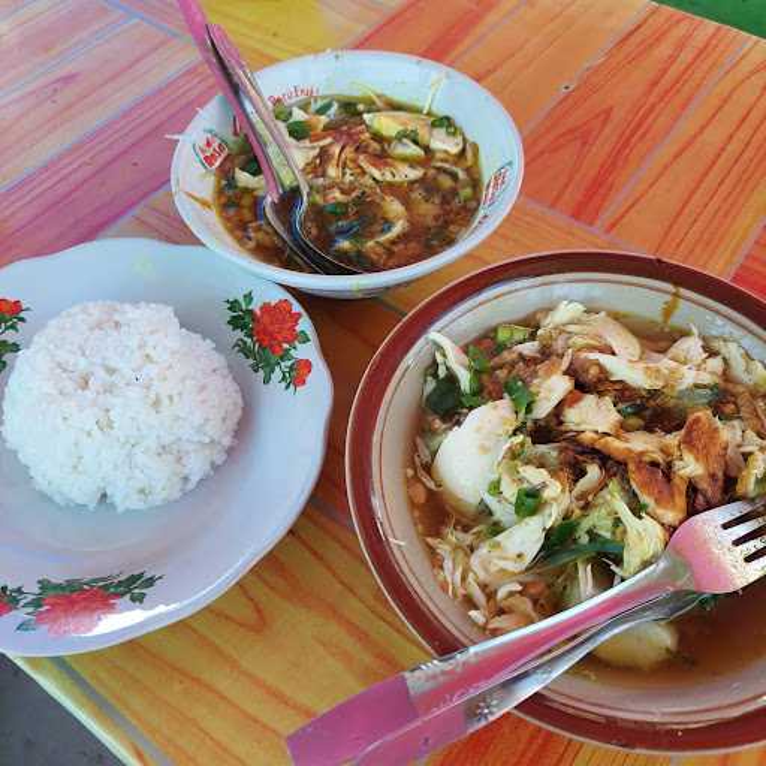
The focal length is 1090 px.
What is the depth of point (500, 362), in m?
0.412
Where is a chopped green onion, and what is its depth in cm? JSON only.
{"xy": [584, 552], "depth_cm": 37.7}
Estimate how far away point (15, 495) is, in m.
0.431
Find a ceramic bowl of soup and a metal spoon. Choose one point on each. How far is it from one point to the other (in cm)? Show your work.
Ceramic bowl of soup: pixel (356, 168), depth: about 49.6 cm
Metal spoon: pixel (286, 201), depth: about 48.0 cm
Difference in the image plane: about 3.5 cm
Depth difference = 49.6 - 48.0 = 1.6 cm
Total distance = sqrt(difference in the image plane^2 + depth difference^2) = sqrt(3.5^2 + 1.6^2) = 3.8 cm
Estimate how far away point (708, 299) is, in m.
0.405
